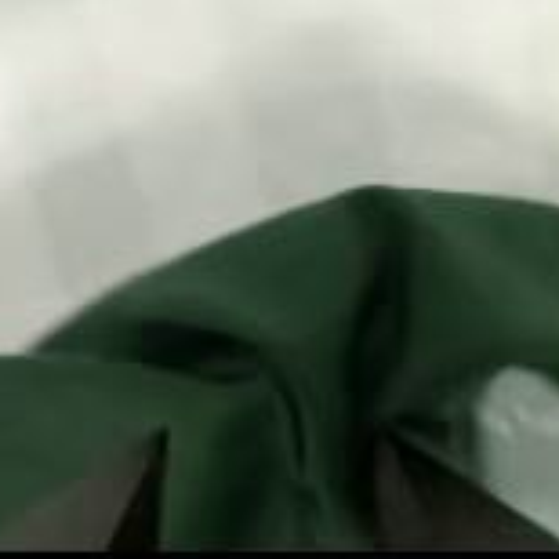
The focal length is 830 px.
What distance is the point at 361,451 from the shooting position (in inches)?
10.05

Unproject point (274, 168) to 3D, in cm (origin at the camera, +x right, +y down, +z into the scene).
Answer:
(-0.2, -3.4, 25.8)

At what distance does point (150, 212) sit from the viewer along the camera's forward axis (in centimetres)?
27.7

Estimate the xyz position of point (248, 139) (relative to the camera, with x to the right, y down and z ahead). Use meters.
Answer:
(-0.010, -0.043, 0.257)

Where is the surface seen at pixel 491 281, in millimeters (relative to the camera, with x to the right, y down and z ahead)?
(59, 1, 232)

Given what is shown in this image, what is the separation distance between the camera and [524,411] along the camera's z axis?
250 millimetres

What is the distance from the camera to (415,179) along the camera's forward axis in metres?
0.245

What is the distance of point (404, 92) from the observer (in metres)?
0.238

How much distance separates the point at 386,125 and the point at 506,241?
0.048 meters

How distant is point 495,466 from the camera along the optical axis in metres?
0.257

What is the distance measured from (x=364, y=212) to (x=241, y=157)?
0.144 feet

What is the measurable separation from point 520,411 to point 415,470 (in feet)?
0.307

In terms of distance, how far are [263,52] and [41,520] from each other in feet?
0.514

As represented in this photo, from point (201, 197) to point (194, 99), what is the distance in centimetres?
3.1

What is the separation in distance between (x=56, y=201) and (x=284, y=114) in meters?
0.090

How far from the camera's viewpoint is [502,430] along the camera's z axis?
253mm

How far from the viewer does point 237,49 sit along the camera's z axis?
0.249m

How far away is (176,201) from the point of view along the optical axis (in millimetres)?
272
